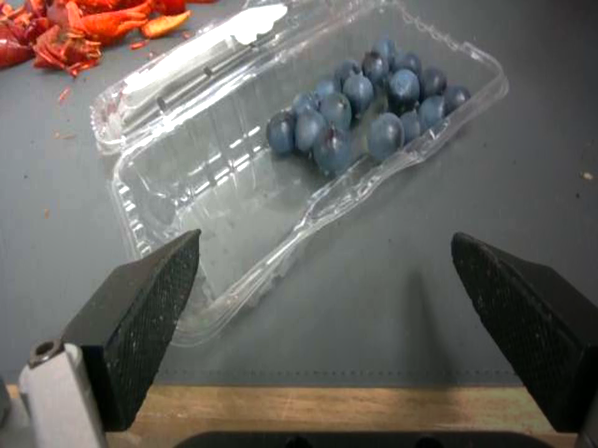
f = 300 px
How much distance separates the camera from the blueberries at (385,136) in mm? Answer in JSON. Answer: {"estimate_mm": 161}
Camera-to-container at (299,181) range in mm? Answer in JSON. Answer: {"estimate_mm": 178}
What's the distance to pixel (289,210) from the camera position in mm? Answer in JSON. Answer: {"estimate_mm": 169}
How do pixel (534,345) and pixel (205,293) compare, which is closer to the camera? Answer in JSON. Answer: {"estimate": "pixel (534,345)"}
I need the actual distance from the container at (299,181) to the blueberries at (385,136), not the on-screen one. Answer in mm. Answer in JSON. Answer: {"estimate_mm": 52}
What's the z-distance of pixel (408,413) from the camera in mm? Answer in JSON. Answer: {"estimate_mm": 117}
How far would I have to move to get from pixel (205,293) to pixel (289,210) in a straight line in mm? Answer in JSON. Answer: {"estimate_mm": 55}
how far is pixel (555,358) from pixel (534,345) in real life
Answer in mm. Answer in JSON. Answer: {"estimate_mm": 7}
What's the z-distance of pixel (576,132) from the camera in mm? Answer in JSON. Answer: {"estimate_mm": 181}
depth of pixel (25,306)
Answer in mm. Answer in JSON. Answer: {"estimate_mm": 151}
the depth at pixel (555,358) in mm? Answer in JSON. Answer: {"estimate_mm": 74}
